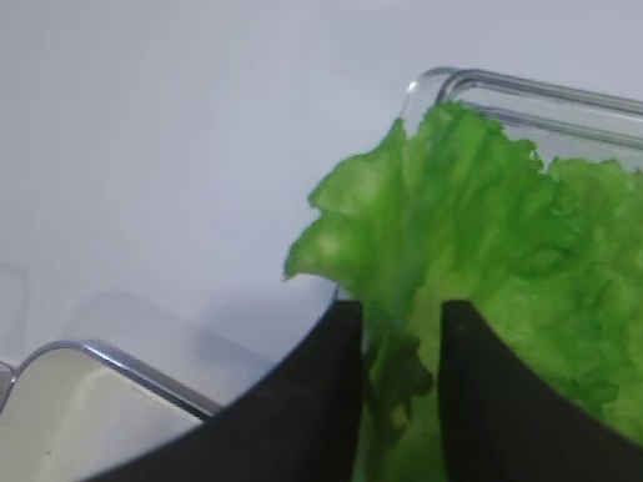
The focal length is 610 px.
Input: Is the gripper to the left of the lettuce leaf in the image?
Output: yes
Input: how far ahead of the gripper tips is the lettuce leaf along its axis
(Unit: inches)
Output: 2.0 inches
